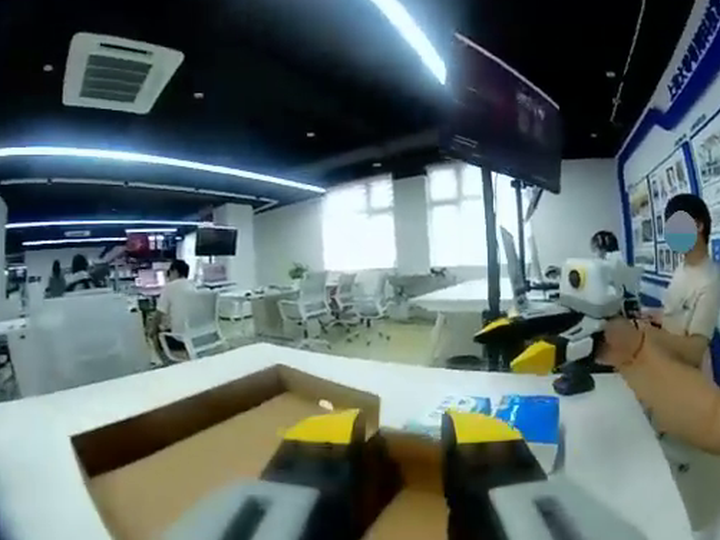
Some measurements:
### For this image, determine the depth of point (548, 136). I need it in m. Round it.
Around 0.8 metres.

### How far do you reckon point (548, 136) is from point (177, 308)? I need it in m. Round it.
Around 2.8 metres.

### Which is nearer in depth, point (362, 347) or point (451, 277)?
Point (362, 347).

### Estimate the distance from the camera to point (568, 174). I need it in m. Round it.
Around 3.5 metres.

### From the camera's point of view, is point (479, 450) more than 0.04 metres away? (yes/no)
Yes.

